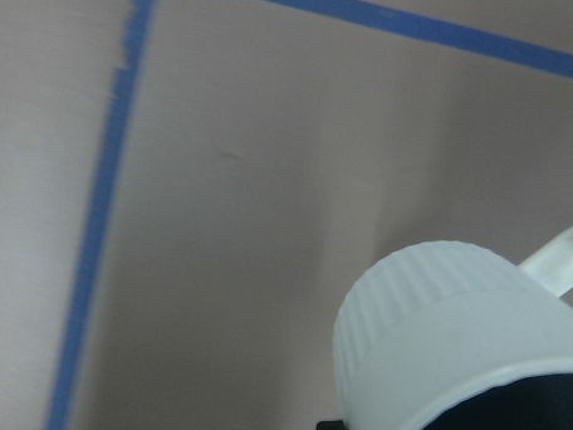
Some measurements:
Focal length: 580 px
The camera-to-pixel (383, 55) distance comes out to 26.1 centimetres.
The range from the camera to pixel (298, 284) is 27.3 centimetres.
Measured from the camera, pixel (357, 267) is 27.3 centimetres away.
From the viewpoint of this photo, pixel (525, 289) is 15.2 centimetres away.
